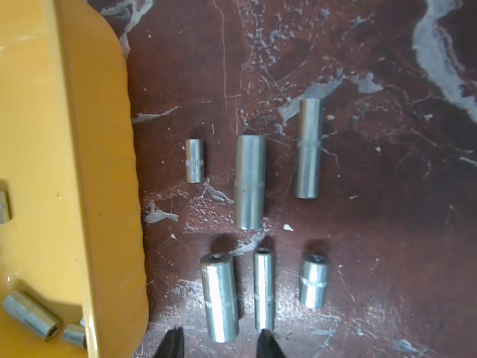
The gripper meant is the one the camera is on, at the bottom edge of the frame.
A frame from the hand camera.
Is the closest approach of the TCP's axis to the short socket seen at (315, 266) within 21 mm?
no
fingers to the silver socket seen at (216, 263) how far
55 mm
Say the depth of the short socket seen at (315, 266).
137 mm
